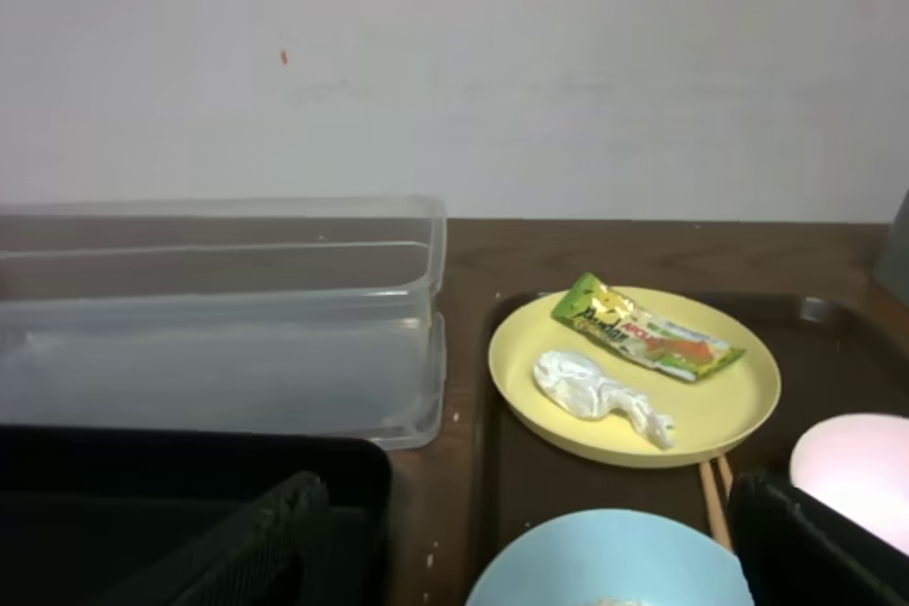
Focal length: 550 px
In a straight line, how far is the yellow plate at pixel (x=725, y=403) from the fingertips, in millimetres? 287mm.
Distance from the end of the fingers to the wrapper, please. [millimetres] 319mm.
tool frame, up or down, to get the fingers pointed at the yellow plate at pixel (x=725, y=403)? Down.
